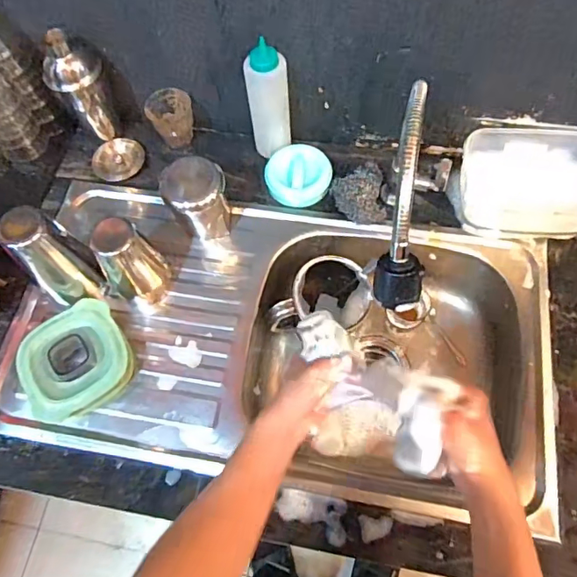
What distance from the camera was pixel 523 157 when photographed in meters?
0.742

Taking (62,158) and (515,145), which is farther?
(62,158)

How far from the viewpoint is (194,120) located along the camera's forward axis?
831 millimetres

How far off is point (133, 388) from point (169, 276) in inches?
6.63

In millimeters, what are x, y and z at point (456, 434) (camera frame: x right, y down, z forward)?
(153, 132, 457)

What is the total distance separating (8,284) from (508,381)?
0.744 metres

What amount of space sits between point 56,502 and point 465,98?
1.456m

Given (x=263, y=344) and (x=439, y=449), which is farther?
(x=263, y=344)

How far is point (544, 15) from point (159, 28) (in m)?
0.519

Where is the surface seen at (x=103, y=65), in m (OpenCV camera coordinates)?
(-0.284, -0.342, 0.753)

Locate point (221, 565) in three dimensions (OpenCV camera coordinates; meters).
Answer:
(-0.056, 0.230, 0.424)

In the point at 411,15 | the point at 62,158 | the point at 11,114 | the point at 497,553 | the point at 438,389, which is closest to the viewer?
the point at 497,553

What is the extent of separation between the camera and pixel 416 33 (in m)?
0.631

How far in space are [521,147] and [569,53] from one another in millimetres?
145

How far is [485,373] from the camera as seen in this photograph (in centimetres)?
76.4

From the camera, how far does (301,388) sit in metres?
0.516

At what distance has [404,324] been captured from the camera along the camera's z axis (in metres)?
0.755

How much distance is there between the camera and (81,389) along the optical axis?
647 millimetres

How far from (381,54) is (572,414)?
1.758ft

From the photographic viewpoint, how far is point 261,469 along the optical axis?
0.478m

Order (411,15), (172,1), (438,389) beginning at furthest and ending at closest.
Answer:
(172,1)
(411,15)
(438,389)

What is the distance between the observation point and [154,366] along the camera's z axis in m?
0.690

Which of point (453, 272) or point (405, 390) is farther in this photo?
point (453, 272)
